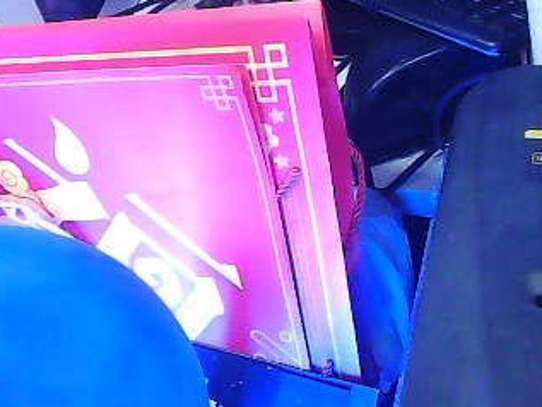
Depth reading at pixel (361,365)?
The estimated depth of pixel (361,365) from the camera is 0.568 m.
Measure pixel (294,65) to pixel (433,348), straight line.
distance from pixel (294,65) to pixel (433,348) is roughly 0.180 m
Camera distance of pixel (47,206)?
The range from the camera to pixel (47,206) is 0.556 m.
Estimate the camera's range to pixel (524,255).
From the viewpoint of this photo, pixel (524,255) is 0.379 m away.
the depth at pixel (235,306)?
The depth of pixel (235,306) is 0.548 m.
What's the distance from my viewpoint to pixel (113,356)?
Pixel (113,356) appears at a camera distance of 0.313 m.
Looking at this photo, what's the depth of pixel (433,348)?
Along the camera's viewing axis, pixel (433,348) is 0.355 m out.
